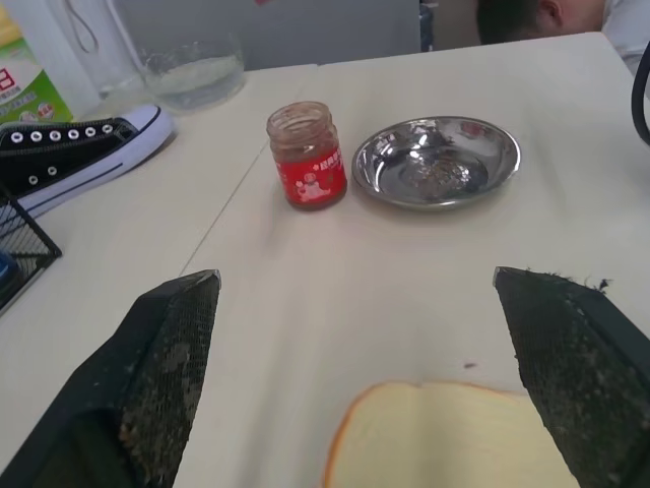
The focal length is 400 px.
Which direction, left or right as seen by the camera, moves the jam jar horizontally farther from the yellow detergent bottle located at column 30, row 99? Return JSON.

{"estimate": "right"}

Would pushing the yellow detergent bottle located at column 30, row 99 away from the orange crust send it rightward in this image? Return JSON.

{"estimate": "no"}

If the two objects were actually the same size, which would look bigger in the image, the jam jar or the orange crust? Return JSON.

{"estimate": "the orange crust"}

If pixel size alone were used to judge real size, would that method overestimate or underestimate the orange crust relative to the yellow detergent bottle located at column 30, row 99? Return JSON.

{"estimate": "overestimate"}

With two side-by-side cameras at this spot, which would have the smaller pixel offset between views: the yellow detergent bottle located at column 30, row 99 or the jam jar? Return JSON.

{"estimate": "the yellow detergent bottle"}

